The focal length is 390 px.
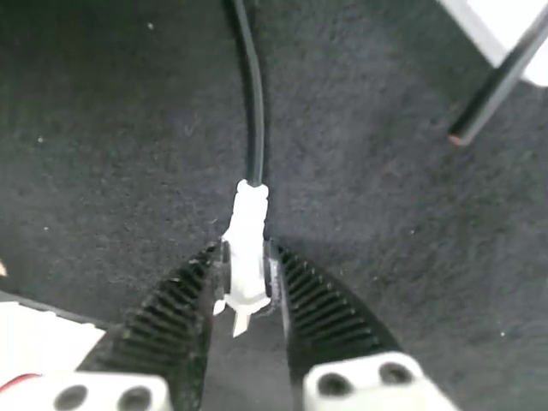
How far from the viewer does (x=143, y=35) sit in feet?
0.310

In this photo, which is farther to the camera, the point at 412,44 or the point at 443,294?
the point at 443,294

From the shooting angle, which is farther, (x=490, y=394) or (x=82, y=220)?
(x=490, y=394)

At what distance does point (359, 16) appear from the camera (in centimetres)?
8.9

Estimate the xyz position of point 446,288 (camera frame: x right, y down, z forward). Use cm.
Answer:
(5.9, 3.0, 13.0)

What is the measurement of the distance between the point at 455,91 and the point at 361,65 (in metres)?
0.024

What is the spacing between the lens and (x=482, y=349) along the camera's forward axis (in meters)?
0.144

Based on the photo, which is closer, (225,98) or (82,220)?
(225,98)

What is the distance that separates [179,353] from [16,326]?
10.7 cm

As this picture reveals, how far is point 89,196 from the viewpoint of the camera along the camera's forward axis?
0.120 metres

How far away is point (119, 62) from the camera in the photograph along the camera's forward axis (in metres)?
0.098

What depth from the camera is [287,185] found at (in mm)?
113

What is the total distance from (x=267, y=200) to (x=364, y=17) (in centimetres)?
5.5

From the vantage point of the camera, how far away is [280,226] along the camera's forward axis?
121 mm

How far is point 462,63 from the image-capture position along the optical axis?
0.093 metres

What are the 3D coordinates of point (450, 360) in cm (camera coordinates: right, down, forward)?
(6.9, 6.1, 14.8)

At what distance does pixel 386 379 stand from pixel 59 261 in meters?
0.113

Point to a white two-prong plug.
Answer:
(247,210)
